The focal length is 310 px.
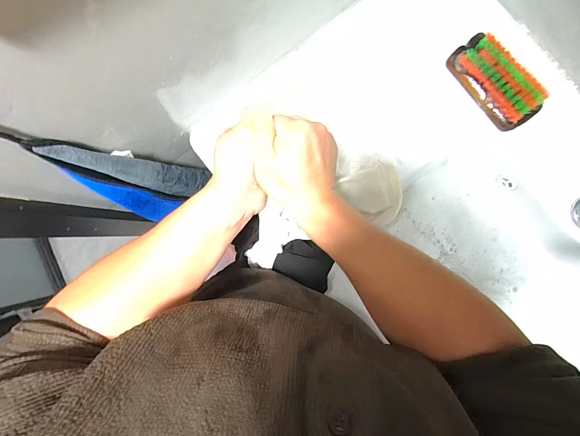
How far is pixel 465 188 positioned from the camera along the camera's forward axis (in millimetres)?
512

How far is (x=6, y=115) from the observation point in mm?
257

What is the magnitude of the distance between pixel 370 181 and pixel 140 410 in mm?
391

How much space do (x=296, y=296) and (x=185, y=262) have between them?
12.8 cm

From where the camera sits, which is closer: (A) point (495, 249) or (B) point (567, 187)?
(B) point (567, 187)

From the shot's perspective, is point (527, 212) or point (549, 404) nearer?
point (549, 404)

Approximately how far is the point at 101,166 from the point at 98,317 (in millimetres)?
178

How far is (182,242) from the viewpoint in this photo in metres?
0.272

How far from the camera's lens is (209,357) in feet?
0.661

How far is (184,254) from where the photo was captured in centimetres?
27.3

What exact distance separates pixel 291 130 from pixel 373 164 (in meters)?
0.232

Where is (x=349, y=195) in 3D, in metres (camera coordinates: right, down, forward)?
(0.089, -0.033, 0.451)

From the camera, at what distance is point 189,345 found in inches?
8.41

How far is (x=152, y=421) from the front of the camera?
0.163 m

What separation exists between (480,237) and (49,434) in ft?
1.894

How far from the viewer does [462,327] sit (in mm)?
229

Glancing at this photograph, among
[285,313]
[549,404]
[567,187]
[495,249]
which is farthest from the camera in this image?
[495,249]

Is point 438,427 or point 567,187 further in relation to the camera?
point 567,187

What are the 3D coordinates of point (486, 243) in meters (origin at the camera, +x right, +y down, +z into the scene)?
(0.331, 0.043, 0.513)

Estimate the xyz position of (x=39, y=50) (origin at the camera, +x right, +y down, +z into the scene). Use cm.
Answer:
(-18.7, -12.4, 22.7)

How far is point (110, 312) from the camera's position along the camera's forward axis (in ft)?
0.804

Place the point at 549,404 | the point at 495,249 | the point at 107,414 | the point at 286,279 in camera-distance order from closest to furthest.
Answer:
the point at 107,414 → the point at 549,404 → the point at 286,279 → the point at 495,249

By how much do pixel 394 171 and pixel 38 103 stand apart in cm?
43.9
